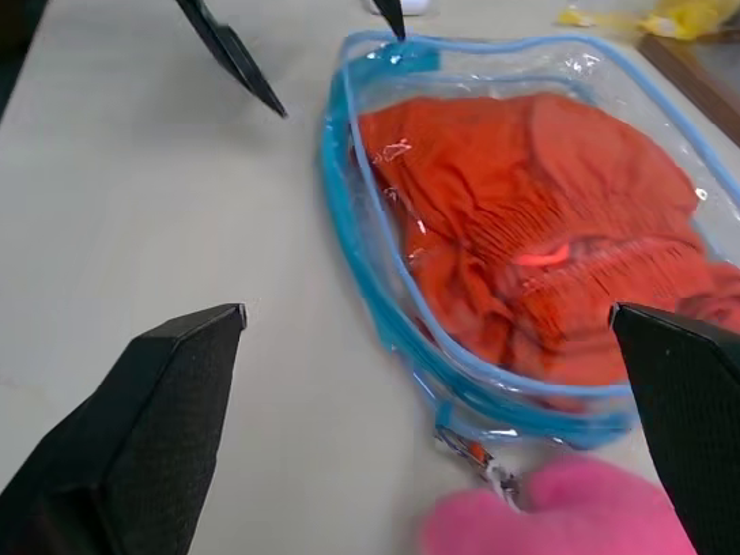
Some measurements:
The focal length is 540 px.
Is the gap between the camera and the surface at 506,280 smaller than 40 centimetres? yes
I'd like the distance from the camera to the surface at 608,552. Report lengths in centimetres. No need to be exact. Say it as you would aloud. thirteen centimetres
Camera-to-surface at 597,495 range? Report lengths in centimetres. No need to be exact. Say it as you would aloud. fifteen centimetres
